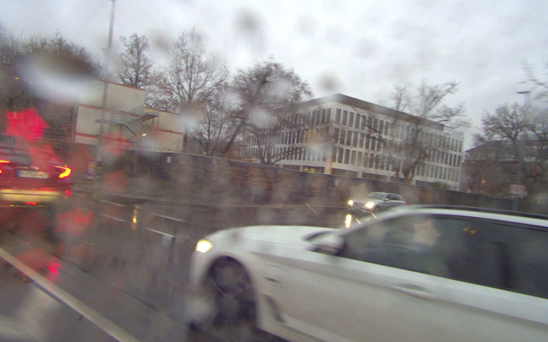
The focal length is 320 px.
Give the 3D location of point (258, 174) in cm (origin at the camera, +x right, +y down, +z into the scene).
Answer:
(-111, 22, 2194)

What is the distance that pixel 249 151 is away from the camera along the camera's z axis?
23.0m

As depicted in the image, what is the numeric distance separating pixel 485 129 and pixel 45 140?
219ft

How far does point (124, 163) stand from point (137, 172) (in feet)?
6.25

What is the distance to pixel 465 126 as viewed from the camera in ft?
97.9

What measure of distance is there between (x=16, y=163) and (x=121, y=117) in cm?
3019

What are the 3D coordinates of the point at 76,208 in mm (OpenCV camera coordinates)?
(-4023, 740, 6436)

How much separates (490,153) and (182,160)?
145ft

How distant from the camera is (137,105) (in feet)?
113

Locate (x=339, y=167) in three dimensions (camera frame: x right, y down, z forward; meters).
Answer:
(13.56, -0.61, 67.18)

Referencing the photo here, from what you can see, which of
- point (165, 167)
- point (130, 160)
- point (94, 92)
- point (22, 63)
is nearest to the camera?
point (165, 167)

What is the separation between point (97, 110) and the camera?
106ft

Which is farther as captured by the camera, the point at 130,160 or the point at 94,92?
the point at 94,92

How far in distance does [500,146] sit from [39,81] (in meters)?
67.9

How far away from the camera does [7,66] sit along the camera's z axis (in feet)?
122

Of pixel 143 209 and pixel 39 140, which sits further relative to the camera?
pixel 39 140

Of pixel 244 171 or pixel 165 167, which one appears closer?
pixel 244 171

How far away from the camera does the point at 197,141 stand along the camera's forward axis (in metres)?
57.6

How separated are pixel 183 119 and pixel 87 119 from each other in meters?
18.3

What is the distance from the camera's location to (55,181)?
6547 millimetres

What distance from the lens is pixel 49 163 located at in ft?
21.1

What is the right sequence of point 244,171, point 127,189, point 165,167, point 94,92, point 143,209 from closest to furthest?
point 143,209 < point 127,189 < point 244,171 < point 165,167 < point 94,92

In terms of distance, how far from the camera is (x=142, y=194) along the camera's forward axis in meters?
14.9
